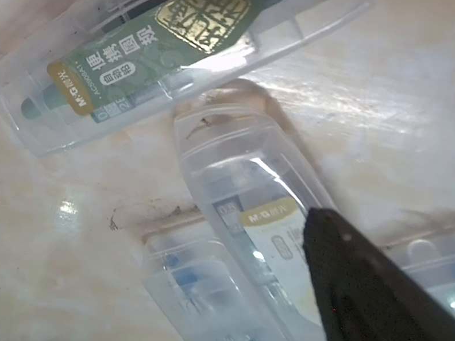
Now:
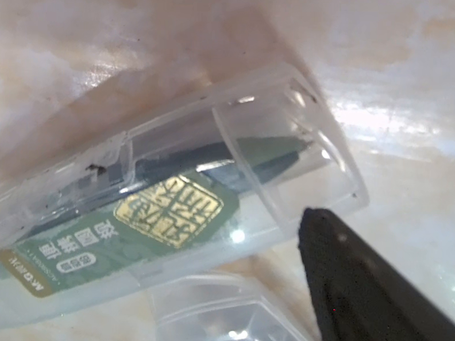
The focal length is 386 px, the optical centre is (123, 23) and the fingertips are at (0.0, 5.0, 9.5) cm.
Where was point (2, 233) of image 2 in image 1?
[53, 49]
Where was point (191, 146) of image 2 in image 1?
out of view
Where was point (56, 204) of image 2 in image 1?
[105, 10]
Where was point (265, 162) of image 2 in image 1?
out of view
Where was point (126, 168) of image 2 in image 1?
out of view
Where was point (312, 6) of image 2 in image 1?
out of view
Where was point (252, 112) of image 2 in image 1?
out of view
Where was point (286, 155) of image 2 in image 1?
out of view
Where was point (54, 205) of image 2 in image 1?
[103, 13]
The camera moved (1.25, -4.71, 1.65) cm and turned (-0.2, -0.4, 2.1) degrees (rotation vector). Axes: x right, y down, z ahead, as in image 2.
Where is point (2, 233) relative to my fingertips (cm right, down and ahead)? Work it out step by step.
In image 1: (53, 49)
Lens distortion: small
With the camera's turn undone = (53, 49) rotated by (0.2, 0.4, -2.1) degrees = (57, 50)
Parallax in y = 50 - 233 = -183 px
Pixels from centre = 50 - 23 = 27 px
Depth = (focal length * move down - pixels from centre * move ahead) / parallax = (386 * (-4.71) - 27 * 1.65) / (-183) = (-1818.06 - 44.55) / (-183) = -1862.61 / (-183) = 10.2 cm
Right of the camera: about -3.2 cm
Down from the camera: about 5.2 cm
Offset = (right, down, depth) - fingertips = (-3.2, 5.2, 10.2) - (0.0, 5.0, 9.5) = (-3.2, 0.2, 0.7) cm
Between the fingers? maybe
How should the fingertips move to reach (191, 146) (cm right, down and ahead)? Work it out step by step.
In image 1: out of view, so can't triangulate
Estimated depth: about 9.2 cm
Right of the camera = (x - centre x) * depth / focal length = (191 - 123) * 9.2 / 386 = 1.6 cm
Down from the camera = (y - centre y) * depth / focal length = (146 - 23) * 9.2 / 386 = 2.9 cm
Offset = (right, down, depth) - fingertips = (1.6, 2.9, 9.2) - (0.0, 5.0, 9.5) = (1.6, -2.1, -0.3) cm
Between the fingers? no
